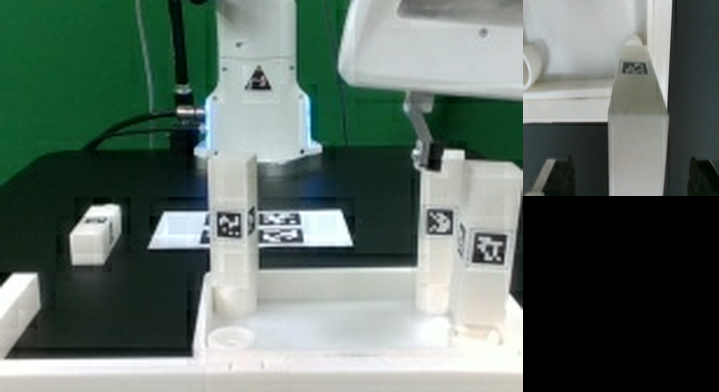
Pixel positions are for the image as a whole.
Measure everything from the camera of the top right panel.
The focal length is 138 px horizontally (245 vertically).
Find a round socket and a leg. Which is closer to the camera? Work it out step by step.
Round socket: pixel (532, 66), depth ≈ 20.6 cm
Leg: pixel (637, 114), depth ≈ 7.1 cm
Comparison: 7.1 < 20.6
Closer to the camera: leg
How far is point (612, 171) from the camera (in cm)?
8.0
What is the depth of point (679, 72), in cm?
20.8
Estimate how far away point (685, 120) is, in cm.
22.4
